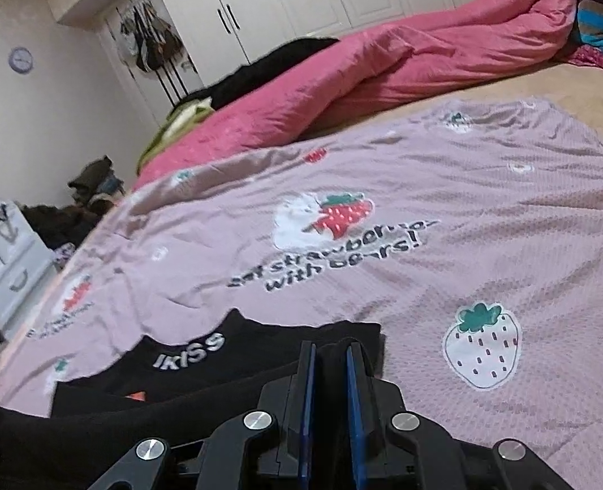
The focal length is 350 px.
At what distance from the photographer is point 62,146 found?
2.116 m

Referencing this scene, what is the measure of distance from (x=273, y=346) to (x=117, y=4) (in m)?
3.692

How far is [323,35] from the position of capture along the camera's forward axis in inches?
86.42

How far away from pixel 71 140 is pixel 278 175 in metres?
2.457

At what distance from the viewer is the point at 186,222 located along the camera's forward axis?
0.634m

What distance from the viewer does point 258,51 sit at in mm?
2286

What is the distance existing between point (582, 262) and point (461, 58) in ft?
2.556

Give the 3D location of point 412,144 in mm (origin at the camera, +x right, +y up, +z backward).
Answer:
(180, 169, -540)

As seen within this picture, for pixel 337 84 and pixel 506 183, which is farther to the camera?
pixel 337 84

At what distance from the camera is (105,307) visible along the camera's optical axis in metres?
0.509

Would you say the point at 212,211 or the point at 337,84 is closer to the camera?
the point at 212,211

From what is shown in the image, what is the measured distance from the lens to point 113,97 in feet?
9.086

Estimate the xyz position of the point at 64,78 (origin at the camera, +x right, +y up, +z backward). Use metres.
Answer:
(-2.029, 1.429, -2.176)

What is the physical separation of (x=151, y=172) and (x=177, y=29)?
1.958 meters

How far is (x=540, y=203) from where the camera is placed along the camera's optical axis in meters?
0.292

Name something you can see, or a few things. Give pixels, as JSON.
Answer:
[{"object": "black garment", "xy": [135, 433]}]

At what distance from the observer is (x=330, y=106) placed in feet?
2.708

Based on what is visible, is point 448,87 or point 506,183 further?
point 448,87
